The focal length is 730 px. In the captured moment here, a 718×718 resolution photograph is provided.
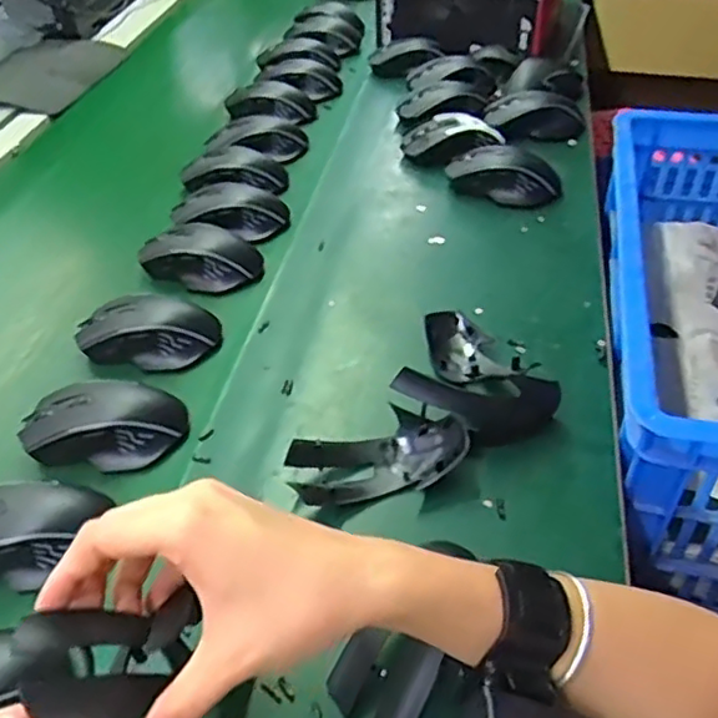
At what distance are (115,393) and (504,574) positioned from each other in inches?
12.90

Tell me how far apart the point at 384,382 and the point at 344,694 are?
23.8 centimetres

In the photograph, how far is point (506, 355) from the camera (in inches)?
23.14

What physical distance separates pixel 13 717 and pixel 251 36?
1603mm

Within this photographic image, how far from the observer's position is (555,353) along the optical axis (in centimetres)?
60.6

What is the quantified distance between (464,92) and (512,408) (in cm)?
53.7

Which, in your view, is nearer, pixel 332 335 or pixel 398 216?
pixel 332 335

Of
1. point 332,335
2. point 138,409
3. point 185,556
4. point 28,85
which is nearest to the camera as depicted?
point 185,556

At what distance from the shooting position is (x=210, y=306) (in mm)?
695

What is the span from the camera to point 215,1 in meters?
1.555

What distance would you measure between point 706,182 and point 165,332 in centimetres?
100.2

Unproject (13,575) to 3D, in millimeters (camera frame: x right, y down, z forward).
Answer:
(-218, 136, 460)

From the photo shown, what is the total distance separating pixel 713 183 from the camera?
1.219 metres

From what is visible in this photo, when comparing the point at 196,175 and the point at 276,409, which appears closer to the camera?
the point at 276,409

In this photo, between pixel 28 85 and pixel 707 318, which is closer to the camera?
pixel 707 318

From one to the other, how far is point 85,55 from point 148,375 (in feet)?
2.174

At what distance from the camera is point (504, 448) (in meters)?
0.526

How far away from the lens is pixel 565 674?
33.9cm

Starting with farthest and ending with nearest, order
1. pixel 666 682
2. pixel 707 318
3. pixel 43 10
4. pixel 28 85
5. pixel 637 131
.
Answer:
pixel 43 10 → pixel 28 85 → pixel 637 131 → pixel 707 318 → pixel 666 682

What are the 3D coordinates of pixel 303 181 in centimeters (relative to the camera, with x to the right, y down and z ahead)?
(-6.5, -20.7, 85.0)

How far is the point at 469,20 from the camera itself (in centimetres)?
98.8

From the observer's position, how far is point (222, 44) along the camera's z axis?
1647 mm

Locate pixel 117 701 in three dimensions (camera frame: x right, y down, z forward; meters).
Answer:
(-0.098, 0.139, 0.296)
